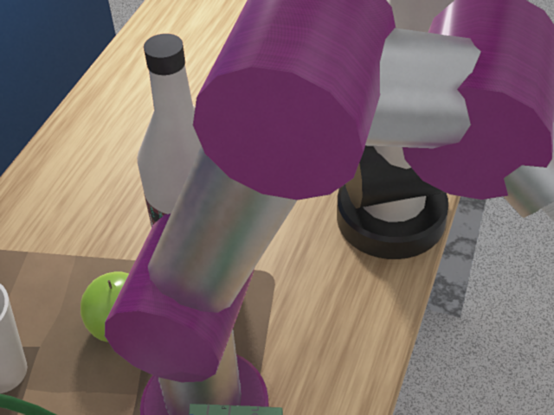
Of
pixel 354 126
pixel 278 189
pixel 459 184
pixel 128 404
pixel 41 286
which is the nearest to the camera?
pixel 354 126

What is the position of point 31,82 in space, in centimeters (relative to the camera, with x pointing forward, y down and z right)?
(137.8, -20.4, -40.1)

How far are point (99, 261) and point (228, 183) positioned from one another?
0.45 m

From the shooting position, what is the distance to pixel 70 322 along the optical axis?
83.5 centimetres

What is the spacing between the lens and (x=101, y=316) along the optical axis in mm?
774

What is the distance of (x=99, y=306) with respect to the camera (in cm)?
77.5

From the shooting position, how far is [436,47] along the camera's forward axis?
0.45 metres

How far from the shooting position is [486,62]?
1.521ft

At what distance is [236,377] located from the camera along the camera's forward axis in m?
0.69

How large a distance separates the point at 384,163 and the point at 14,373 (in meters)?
0.39

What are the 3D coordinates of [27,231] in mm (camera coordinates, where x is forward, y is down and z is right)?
(918, 26, -272)

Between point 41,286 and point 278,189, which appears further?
point 41,286

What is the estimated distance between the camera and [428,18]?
2.077 feet

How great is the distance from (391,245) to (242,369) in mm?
207

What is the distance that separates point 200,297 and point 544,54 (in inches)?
10.33

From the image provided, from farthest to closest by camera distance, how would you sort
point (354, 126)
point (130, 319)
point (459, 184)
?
1. point (130, 319)
2. point (459, 184)
3. point (354, 126)

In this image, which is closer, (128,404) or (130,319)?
(130,319)

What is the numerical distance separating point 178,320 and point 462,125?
0.742 feet

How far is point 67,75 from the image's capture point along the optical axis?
1.48 metres

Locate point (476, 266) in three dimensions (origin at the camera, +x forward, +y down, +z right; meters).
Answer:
(1.909, 0.134, 0.452)

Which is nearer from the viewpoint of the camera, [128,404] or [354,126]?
[354,126]

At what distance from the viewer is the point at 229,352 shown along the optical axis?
65.3 cm

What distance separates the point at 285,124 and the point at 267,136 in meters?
0.01
